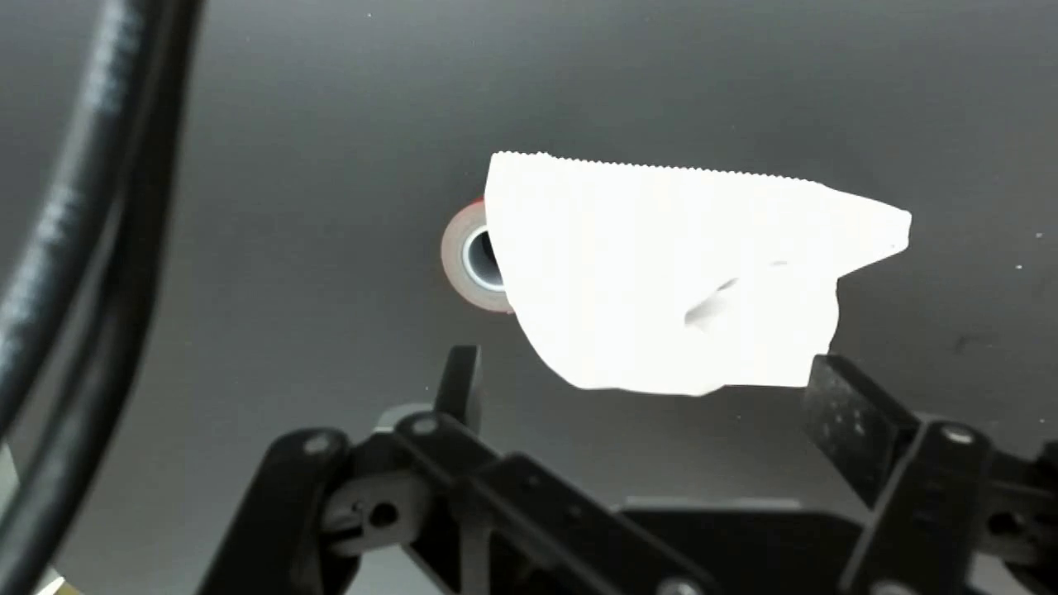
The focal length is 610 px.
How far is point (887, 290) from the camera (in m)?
0.263
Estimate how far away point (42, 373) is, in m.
0.381
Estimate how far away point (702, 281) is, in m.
0.275
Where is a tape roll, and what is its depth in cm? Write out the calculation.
Pixel: (455, 266)
Edges: (457, 213), (483, 309)
Size in pixels = √((483 − 457)² + (309 − 213)²) = 99 px
Physical size ≈ 4.6 cm
Depth = focal length × physical size ÷ size in pixels = 610 × 4.6 ÷ 99 = 28.3 cm
